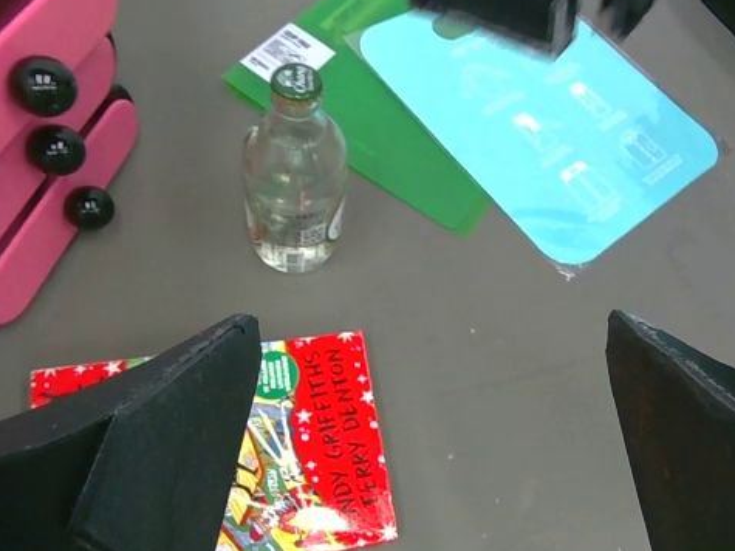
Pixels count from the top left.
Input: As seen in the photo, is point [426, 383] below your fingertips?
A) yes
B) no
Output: A
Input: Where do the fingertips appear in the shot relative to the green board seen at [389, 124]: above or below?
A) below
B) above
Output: A
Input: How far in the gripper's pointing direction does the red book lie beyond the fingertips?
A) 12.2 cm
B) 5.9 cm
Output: B
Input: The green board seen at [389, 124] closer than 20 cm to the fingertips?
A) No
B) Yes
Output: A
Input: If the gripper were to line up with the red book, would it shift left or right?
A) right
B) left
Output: B
